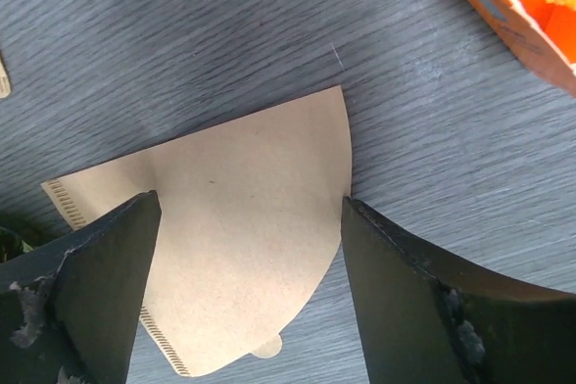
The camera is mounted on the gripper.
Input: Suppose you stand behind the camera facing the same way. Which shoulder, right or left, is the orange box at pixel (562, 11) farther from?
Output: Left.
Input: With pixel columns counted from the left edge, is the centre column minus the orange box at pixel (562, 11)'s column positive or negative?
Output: Negative.
